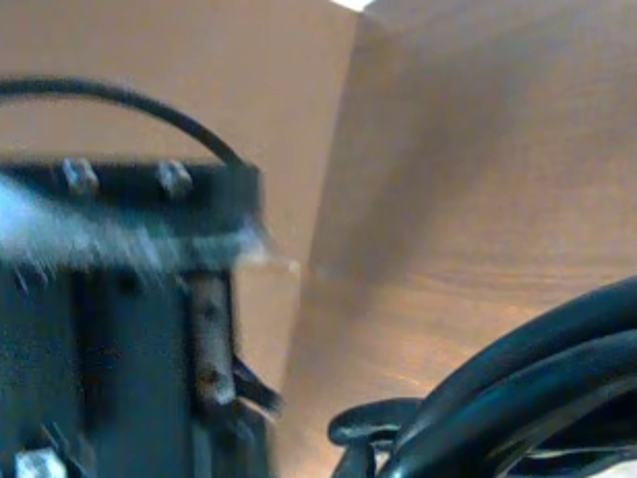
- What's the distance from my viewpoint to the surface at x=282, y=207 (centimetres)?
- Approx. 102.1 cm.
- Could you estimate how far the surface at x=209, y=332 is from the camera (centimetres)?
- Approx. 19.4 cm.
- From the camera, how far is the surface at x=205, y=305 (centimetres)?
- Approx. 19.2 cm.
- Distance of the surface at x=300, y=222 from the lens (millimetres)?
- Approx. 1037 mm.
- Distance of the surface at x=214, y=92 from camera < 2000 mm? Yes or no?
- Yes.
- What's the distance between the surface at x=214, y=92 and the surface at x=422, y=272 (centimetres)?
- Approx. 43.6 cm.
